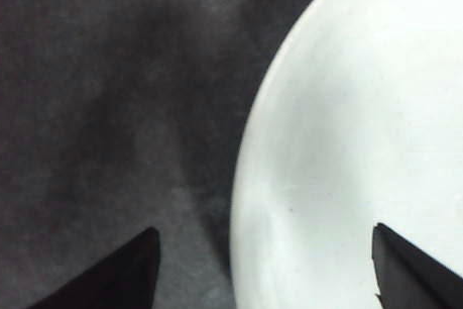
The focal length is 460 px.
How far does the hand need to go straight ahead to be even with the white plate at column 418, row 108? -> around 6.6 cm
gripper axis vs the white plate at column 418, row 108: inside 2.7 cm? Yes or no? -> no
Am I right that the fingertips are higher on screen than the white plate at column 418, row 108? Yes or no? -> no
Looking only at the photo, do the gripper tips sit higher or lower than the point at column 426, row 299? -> higher
